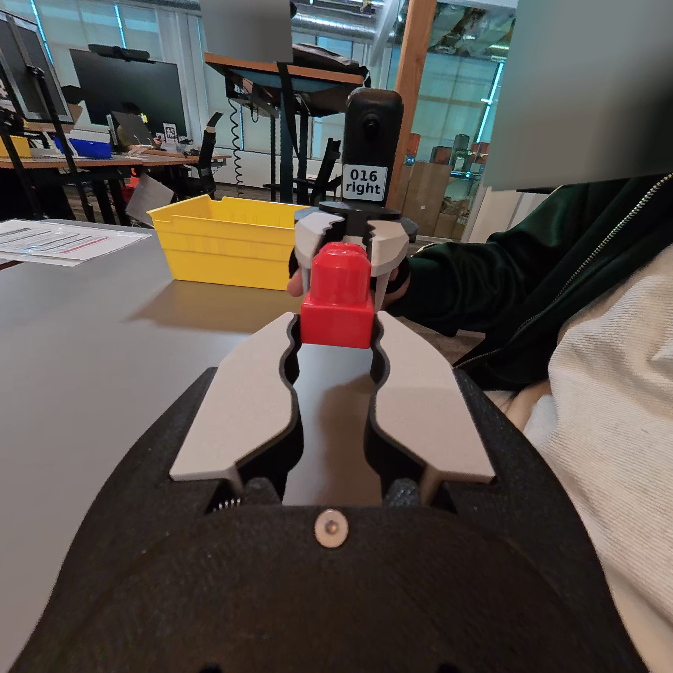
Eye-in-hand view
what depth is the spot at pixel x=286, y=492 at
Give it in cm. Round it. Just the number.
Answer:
19
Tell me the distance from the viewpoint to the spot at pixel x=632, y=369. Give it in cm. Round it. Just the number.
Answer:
21
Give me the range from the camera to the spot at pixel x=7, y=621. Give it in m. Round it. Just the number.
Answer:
0.13
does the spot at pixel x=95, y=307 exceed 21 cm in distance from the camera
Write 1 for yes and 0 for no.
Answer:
1
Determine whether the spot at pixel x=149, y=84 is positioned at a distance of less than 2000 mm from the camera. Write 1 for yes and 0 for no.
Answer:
0
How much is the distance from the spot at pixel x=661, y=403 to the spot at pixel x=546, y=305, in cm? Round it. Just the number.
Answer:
15
